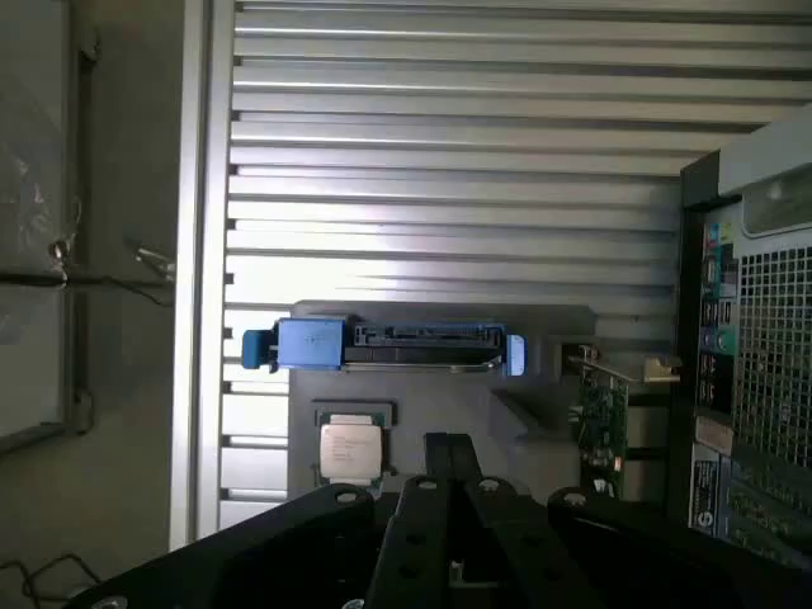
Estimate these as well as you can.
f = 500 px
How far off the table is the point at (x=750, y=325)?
It's 7.3 cm up.
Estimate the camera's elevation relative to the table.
The camera is at 36.5 cm.
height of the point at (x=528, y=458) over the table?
It's 14.3 cm up.
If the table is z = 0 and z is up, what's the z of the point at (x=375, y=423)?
Its height is 1.6 cm.
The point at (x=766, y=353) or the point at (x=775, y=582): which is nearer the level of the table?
It's the point at (x=766, y=353).
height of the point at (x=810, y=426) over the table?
It's 11.9 cm up.
